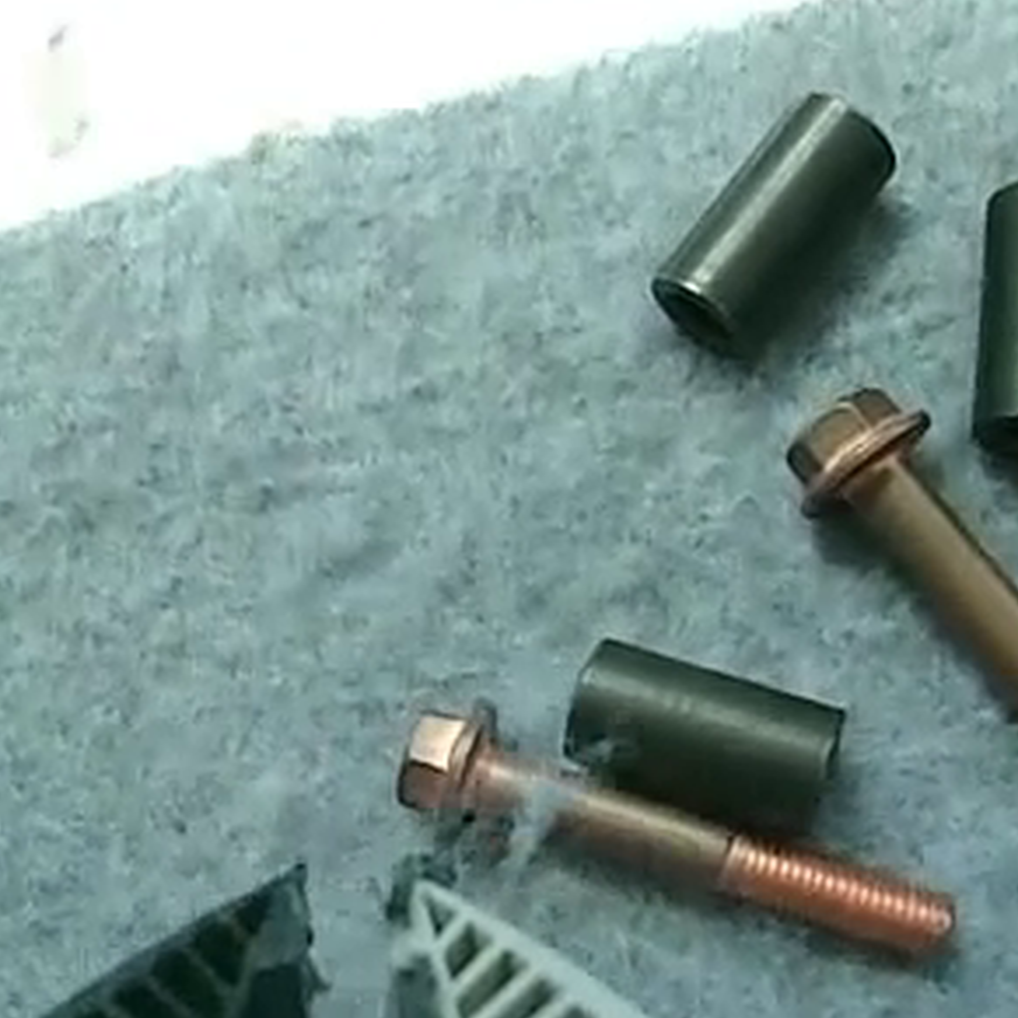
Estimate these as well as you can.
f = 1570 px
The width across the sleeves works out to 1.9 centimetres.
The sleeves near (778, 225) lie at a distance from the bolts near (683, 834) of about 8.5 centimetres.
